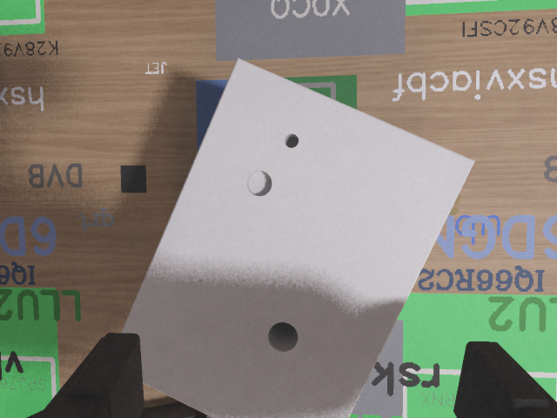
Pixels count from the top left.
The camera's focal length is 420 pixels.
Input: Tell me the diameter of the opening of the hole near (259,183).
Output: 0.8 cm.
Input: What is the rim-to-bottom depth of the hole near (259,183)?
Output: 0.4 cm.
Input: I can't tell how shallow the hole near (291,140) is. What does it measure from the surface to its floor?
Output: 0.8 cm.
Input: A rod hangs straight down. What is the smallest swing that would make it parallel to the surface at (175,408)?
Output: 0°.
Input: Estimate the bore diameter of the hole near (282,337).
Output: 0.9 cm.
